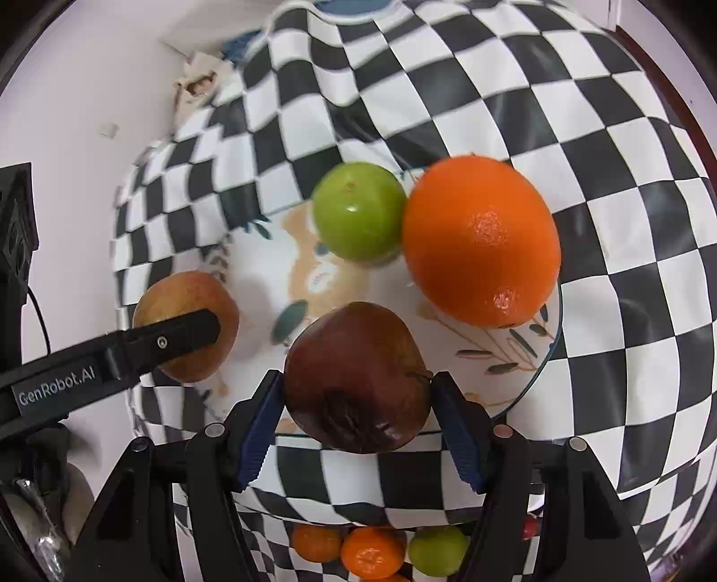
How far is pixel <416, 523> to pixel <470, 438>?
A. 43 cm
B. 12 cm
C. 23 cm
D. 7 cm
B.
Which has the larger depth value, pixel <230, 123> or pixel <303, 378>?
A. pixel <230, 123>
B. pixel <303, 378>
A.
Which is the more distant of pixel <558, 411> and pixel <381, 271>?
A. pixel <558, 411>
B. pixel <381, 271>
B.
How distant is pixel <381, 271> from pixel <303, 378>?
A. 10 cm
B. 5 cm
A.
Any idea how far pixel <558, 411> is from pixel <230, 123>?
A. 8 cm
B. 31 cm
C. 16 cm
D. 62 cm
B.
